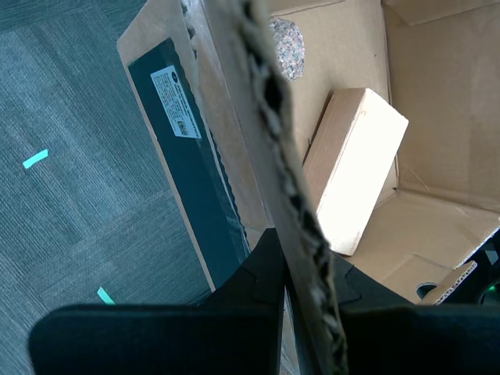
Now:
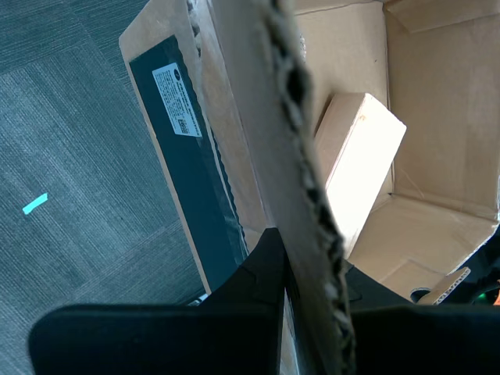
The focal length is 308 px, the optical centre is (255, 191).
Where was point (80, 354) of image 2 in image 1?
on the gripper
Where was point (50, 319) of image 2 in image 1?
on the gripper
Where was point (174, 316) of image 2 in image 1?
on the gripper
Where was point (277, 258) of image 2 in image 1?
on the gripper
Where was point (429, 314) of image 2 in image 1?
on the gripper
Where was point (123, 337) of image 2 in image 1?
on the gripper
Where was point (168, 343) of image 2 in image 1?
on the gripper
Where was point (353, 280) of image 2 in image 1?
on the gripper
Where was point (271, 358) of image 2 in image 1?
on the gripper
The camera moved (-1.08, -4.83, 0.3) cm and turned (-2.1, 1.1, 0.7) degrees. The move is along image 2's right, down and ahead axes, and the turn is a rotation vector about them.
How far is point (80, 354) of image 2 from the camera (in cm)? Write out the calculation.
Match in image 1: it moves with the camera, so can't triangulate
Depth by eye ≈ 3.6 cm
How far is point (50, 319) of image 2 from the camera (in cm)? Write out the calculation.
Match in image 1: it moves with the camera, so can't triangulate
Depth by eye ≈ 3.4 cm
